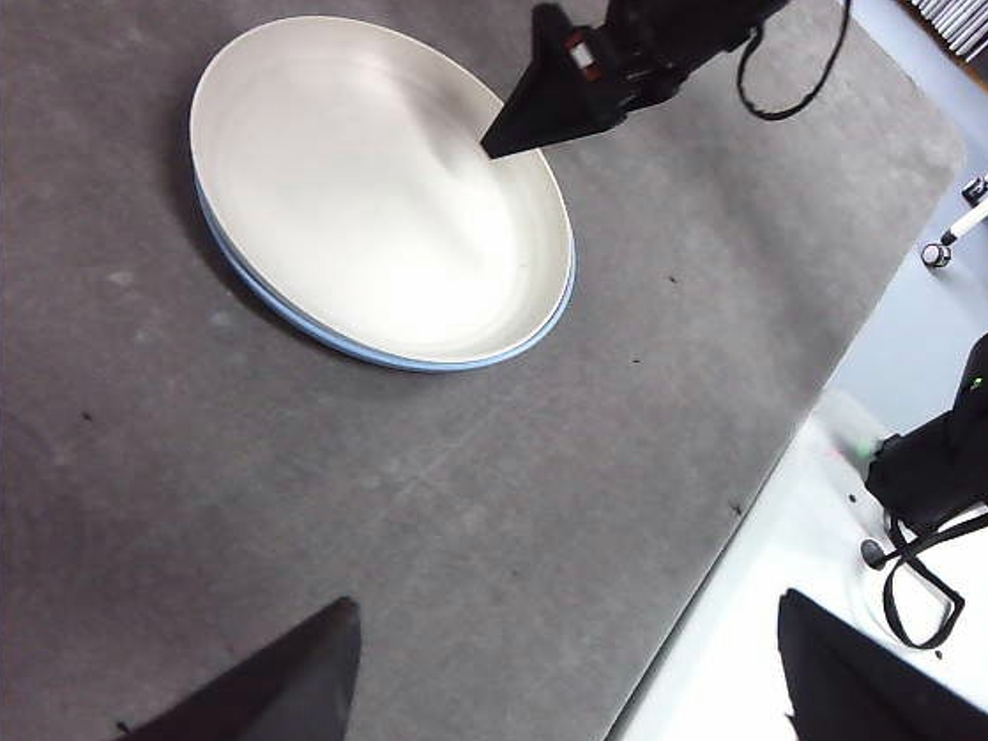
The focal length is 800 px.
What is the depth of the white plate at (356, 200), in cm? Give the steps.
Real size: about 20.9 cm
Edge pixels: (228, 45), (527, 346)
Size in the image = sqrt((527 - 228)^2 + (346 - 45)^2) = 424 px
Depth = focal length * real size / size in the image = 800 * 20.9 / 424 = 39.4 cm
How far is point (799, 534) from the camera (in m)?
0.480
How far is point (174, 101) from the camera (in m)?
0.406
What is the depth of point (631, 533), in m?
0.424
